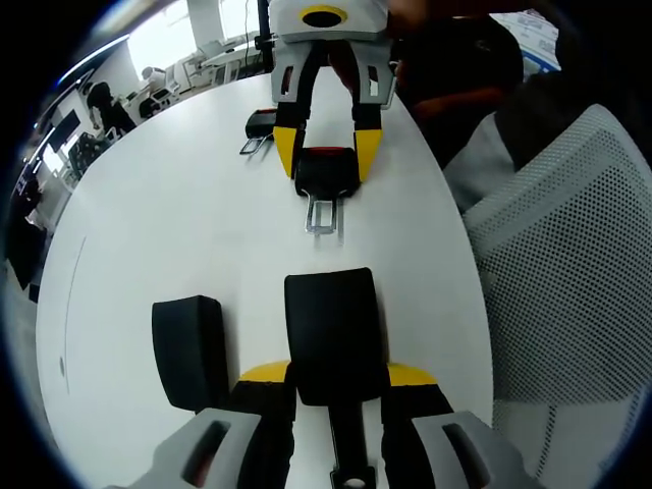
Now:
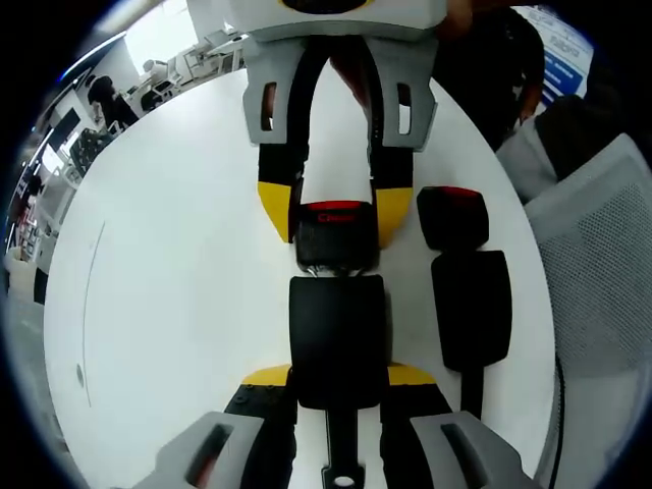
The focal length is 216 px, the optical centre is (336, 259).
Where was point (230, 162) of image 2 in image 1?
[170, 189]
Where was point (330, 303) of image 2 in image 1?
[186, 316]
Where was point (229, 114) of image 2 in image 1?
[184, 140]
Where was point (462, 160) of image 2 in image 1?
[381, 170]
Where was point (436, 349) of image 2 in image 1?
hidden
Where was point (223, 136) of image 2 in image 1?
[173, 163]
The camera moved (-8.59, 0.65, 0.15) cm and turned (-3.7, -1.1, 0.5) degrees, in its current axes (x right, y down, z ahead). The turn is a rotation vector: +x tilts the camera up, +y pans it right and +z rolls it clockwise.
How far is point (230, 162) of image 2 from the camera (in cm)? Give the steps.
Same point in image 1: (170, 189)
Lens distortion: too large to triangulate
Depth ≈ 18.9 cm
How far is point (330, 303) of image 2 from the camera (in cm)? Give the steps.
Same point in image 1: (186, 316)
Lens distortion: too large to triangulate
Depth ≈ 10.8 cm
